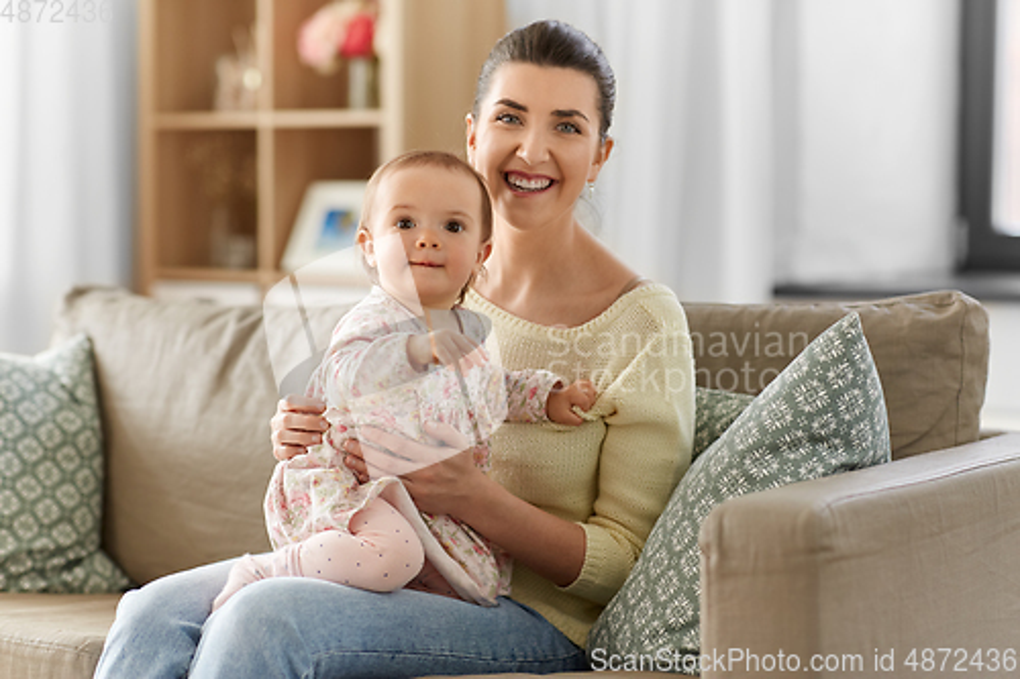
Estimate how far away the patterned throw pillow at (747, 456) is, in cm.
213.5
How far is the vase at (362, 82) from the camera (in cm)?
351.5
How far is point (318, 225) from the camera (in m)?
3.526
